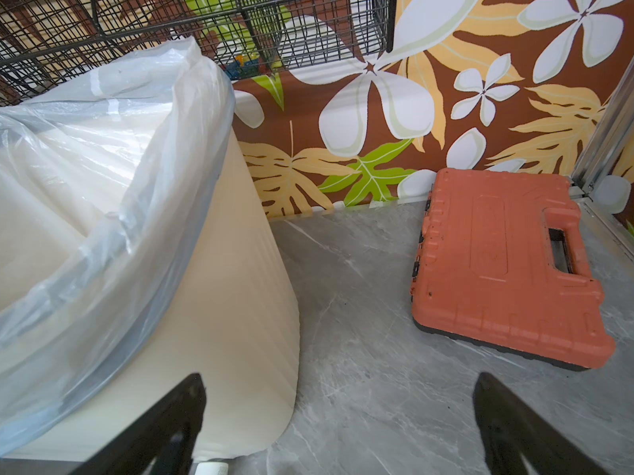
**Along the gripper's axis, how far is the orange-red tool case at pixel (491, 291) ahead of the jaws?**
18.8 centimeters

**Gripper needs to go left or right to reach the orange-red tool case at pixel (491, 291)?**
right

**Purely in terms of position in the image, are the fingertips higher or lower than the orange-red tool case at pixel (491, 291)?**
lower

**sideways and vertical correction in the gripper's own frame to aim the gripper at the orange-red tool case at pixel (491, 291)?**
17.9 centimeters right, 10.2 centimeters down

